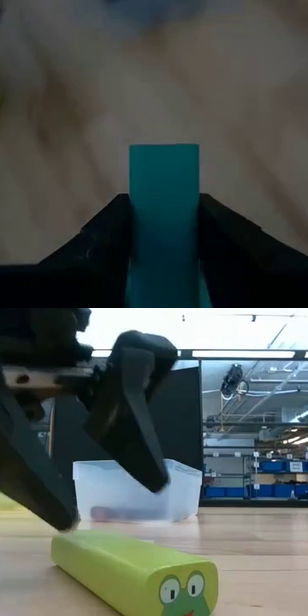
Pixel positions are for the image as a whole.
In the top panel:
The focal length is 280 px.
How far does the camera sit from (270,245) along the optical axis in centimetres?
6.7

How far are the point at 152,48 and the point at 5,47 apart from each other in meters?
0.21

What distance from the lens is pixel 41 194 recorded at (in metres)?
0.31

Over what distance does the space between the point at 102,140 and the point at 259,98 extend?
6.60 inches

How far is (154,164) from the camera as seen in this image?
89 mm

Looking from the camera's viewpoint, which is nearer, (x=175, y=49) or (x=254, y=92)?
(x=254, y=92)

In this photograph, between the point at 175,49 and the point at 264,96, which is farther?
the point at 175,49

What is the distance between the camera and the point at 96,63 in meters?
0.33

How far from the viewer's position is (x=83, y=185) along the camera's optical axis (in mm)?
300

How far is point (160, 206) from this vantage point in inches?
3.49

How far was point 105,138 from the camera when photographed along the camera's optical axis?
0.31 m

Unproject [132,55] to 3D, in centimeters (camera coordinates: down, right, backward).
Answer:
(-11.4, -2.5, -32.1)

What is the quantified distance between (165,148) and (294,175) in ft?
0.69

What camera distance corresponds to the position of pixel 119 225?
0.245 ft

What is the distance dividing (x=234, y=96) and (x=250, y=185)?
0.297 feet

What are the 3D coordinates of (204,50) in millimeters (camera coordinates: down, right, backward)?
(-112, 54, -303)

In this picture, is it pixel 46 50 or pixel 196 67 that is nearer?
pixel 196 67

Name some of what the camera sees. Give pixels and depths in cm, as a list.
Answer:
- cyan block (164, 184): 8.9 cm
